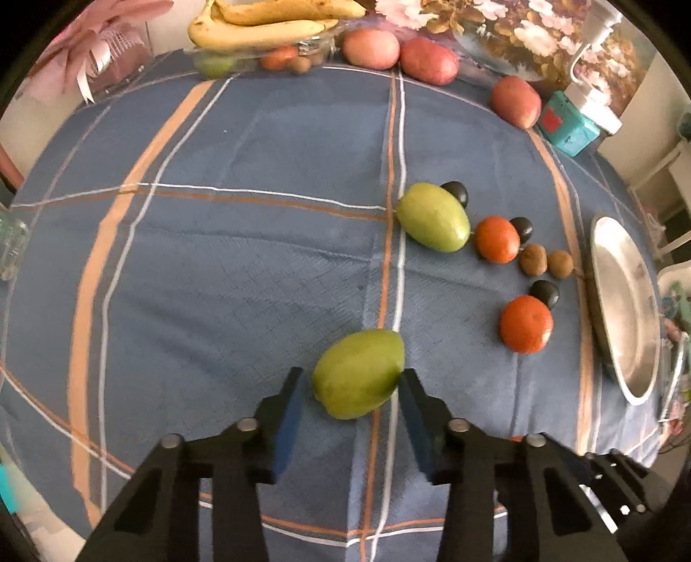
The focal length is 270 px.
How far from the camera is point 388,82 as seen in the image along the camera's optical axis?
8.80 inches

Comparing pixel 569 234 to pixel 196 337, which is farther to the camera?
pixel 569 234

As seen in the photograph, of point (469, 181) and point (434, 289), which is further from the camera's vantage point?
point (469, 181)

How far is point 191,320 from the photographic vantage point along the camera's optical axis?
0.14 meters

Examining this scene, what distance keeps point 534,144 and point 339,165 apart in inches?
10.90

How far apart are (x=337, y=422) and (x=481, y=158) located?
0.26 meters

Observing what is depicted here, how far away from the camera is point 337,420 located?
13.2 centimetres

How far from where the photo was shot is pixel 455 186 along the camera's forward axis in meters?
0.16

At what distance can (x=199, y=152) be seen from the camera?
0.17 metres

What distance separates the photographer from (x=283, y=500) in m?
0.11

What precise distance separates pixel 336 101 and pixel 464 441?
275 millimetres

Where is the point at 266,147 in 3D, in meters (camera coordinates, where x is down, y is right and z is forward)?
(-0.122, -0.065, 0.175)

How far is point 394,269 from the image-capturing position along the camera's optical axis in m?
0.16

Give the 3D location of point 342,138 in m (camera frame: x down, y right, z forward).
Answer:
(-0.134, -0.005, 0.187)

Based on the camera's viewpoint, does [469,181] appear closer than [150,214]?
No

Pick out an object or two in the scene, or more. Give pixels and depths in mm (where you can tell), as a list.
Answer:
- teal box (569,123)
- green mango (358,374): 113 mm

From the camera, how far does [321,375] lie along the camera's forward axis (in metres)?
0.12

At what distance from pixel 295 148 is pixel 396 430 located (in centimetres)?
20.7
